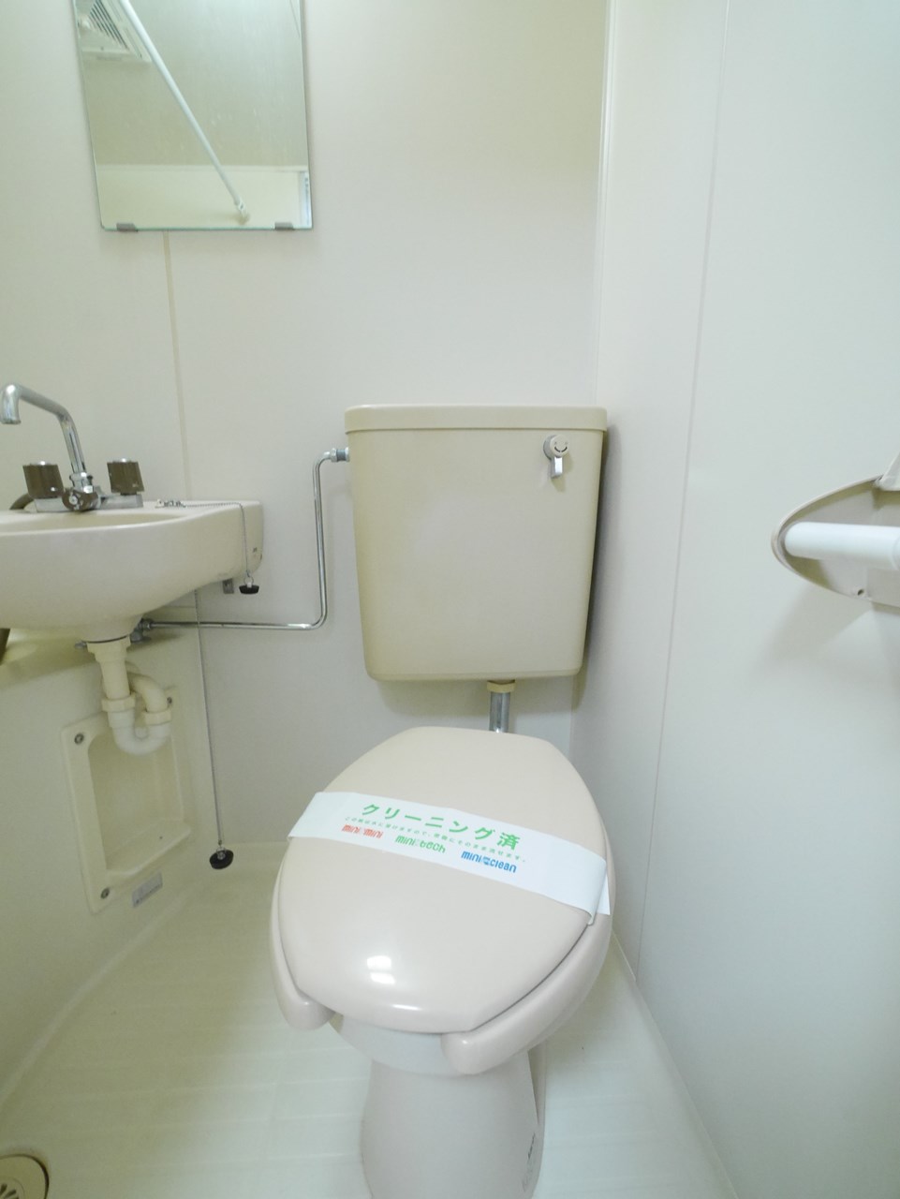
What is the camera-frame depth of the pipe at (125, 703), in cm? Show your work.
Opposite edges: (113, 640), (151, 753)
Physical size across the line of sight ≈ 18.9 cm
Size in the image = √((151 - 113)² + (753 - 640)²) = 119 px
Focal length ≈ 490 px
Depth = focal length × physical size / size in the image = 490 × 18.9 / 119 = 77.8 cm
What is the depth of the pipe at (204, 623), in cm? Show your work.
Opposite edges: (143, 634), (346, 448)
Physical size across the line of sight ≈ 49.1 cm
Size in the image = √((346 - 143)² + (634 - 448)²) = 275 px
Depth = focal length × physical size / size in the image = 490 × 49.1 / 275 = 87.5 cm
